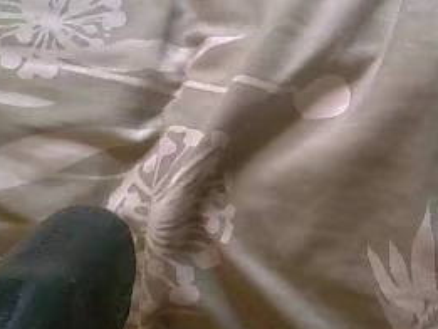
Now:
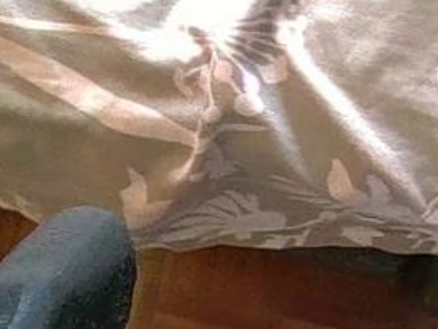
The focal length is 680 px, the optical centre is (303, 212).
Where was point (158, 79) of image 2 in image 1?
hidden
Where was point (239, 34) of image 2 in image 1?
[167, 234]
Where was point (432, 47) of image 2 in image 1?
[359, 230]
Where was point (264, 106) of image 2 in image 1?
[200, 293]
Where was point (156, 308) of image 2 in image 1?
out of view
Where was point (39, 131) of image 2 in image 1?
out of view
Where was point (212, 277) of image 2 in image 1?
out of view
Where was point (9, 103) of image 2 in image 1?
out of view
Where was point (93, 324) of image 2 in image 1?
on the gripper
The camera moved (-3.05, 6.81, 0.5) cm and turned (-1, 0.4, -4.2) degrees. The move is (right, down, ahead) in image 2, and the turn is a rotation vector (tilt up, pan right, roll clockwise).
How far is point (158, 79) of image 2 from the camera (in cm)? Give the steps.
Match in image 1: hidden, so can't triangulate
Depth by eye ~ 28.2 cm
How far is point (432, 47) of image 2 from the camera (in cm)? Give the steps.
Match in image 1: (359, 230)
Lens distortion: small
Corrected for the turn = (359, 230) rotated by (1, -0.4, 4.2) degrees = (353, 222)
Parallax in y = 222 - 47 = 175 px
Pixels from centre = 222 - 212 = 10 px
Depth = (focal length * move down - pixels from centre * move ahead) / parallax = (680 * 6.81 - 10 * 0.5) / 175 = (4630.8 - 5) / 175 = 4625.8 / 175 = 26.4 cm
